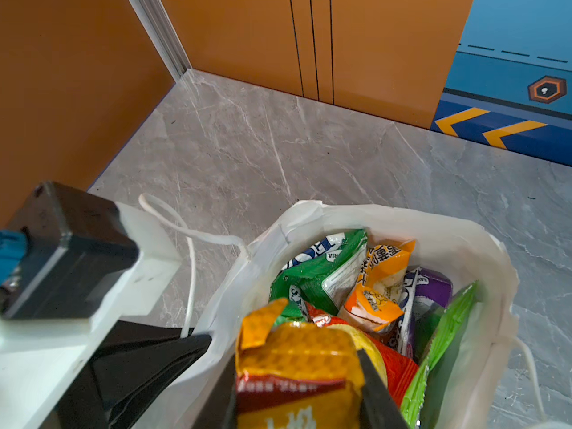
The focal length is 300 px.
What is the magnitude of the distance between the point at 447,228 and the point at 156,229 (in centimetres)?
19.1

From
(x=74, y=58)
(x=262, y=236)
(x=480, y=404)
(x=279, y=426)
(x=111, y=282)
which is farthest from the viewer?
(x=74, y=58)

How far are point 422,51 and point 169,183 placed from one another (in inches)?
19.75

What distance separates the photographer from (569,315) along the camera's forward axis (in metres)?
0.388

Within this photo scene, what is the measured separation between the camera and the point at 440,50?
0.440m

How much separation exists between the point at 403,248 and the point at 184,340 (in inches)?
6.78

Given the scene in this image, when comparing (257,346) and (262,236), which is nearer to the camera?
(257,346)

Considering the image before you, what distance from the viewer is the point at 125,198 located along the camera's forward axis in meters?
0.598

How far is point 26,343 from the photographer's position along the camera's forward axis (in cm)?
9.4

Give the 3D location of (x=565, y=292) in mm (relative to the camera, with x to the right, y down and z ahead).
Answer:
(382, 99, 400)

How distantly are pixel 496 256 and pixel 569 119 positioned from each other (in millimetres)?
416

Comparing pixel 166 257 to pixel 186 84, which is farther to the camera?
pixel 186 84

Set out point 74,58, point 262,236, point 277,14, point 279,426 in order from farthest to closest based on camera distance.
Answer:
point 74,58, point 277,14, point 262,236, point 279,426

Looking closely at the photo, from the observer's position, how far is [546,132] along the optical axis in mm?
464

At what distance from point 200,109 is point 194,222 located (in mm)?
268

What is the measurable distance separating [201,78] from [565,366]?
0.812 meters

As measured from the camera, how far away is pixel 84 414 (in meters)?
0.131

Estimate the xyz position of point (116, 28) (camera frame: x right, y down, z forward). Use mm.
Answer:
(-344, -356, 604)

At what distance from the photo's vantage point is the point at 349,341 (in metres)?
0.084

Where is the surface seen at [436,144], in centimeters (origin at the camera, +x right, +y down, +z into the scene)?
(27.5, -12.1, 53.2)

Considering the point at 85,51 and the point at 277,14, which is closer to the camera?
the point at 277,14

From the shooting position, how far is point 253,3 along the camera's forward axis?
52.9 centimetres

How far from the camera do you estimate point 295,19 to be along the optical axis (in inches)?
20.33
